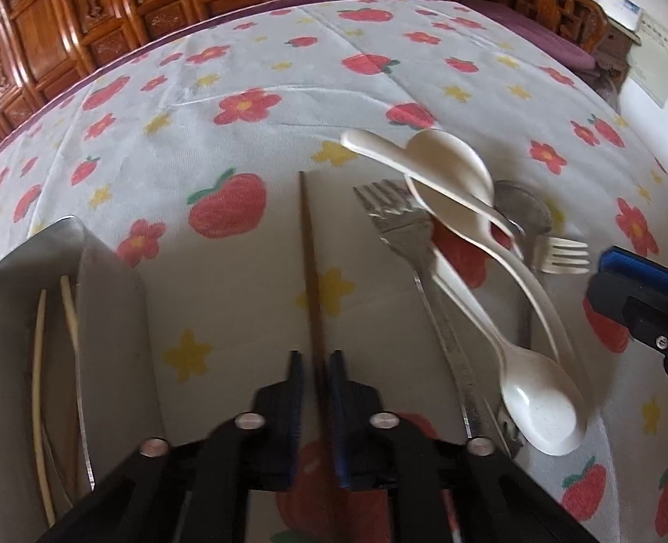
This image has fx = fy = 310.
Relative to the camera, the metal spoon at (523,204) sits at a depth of 6.3 inches.
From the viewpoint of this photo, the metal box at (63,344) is 5.2 inches away.
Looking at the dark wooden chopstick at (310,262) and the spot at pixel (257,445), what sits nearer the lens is the spot at pixel (257,445).
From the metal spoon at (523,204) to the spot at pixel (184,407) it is 8.3 inches.
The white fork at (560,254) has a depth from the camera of 5.8 inches.
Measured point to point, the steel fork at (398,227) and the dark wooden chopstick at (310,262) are 1.8 inches apart.
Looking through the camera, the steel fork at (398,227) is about 5.6 inches away.
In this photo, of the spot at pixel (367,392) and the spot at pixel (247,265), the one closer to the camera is the spot at pixel (367,392).
